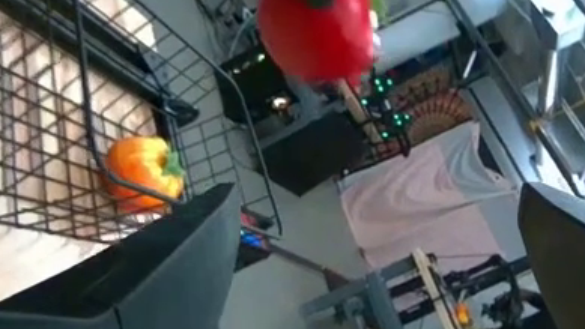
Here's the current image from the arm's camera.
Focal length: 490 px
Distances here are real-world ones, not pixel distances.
point (39,155) → point (533,166) length: 4.61 m
3D distance between point (232,51) and point (450,299): 2.47 m
closer one (point (39,155), point (475,150)): Point (39,155)
point (163,319)/point (450,299) closer to camera: Point (163,319)
range point (462,90) to point (475,150): 0.64 m
camera range to point (232,51): 3.96 m
